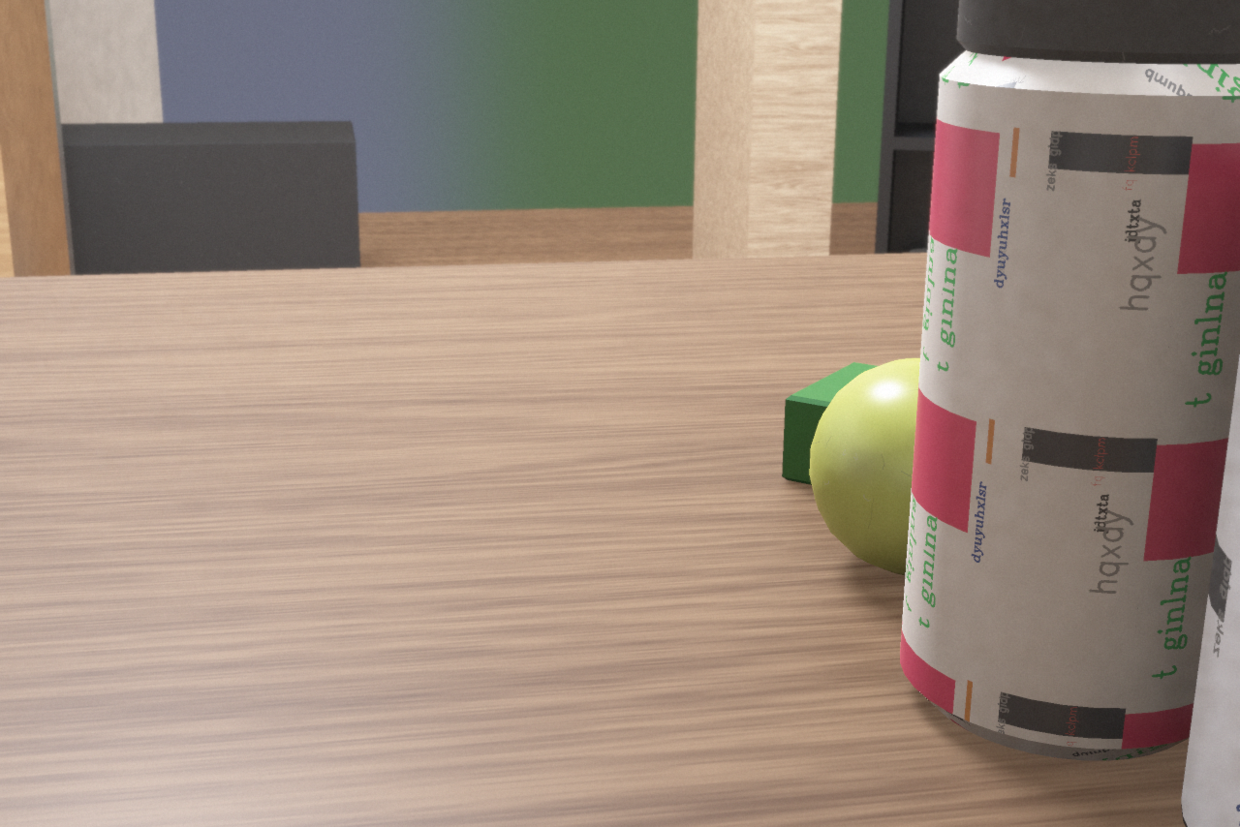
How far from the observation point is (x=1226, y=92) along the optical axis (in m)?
0.267

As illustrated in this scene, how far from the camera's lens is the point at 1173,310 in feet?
0.909

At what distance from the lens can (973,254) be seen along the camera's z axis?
0.292 metres

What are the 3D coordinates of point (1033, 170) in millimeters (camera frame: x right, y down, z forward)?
(75, -44, 278)

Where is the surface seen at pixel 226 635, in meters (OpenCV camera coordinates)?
(-0.093, 0.053, 0.362)

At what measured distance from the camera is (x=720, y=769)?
1.002ft

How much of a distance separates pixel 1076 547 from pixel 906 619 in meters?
0.051

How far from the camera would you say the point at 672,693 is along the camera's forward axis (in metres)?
0.336

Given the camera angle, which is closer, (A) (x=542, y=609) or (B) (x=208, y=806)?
(B) (x=208, y=806)

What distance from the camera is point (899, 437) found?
374 millimetres

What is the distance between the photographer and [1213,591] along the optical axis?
26.8 centimetres

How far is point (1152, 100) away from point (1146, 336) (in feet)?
0.139

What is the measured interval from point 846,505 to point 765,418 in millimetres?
153

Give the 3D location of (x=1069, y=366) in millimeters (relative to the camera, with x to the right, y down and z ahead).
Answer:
(83, -9, 283)

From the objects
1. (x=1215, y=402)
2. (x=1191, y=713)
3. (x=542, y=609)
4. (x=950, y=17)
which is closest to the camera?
(x=1215, y=402)

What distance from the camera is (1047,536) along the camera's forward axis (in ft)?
0.962

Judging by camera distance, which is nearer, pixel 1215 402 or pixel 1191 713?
pixel 1215 402

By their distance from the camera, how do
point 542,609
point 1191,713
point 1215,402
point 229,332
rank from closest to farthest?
point 1215,402, point 1191,713, point 542,609, point 229,332

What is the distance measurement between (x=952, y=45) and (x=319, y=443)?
1.653 metres

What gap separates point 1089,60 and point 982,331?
5.3 centimetres

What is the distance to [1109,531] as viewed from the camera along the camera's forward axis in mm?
290

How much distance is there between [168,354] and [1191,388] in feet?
1.427
